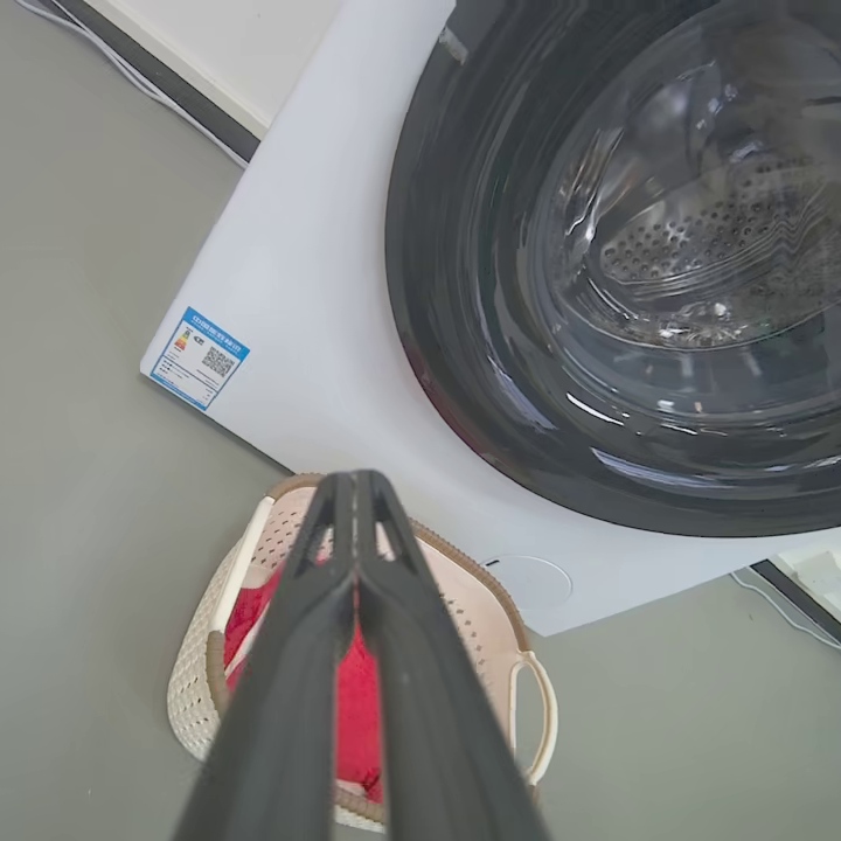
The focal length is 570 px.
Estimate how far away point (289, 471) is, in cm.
62.7
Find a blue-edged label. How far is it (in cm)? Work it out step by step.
Location: (201, 358)
Edges: (169, 341), (227, 380)
Size in the image = √((227 − 169)² + (380 − 341)²) = 70 px
Real size ≈ 6.5 cm
Depth = focal length × real size / size in the image = 570 × 6.5 / 70 = 52.9 cm
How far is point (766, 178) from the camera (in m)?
0.35
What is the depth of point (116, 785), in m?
0.39
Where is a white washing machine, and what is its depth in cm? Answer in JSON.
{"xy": [652, 270], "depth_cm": 40.0}
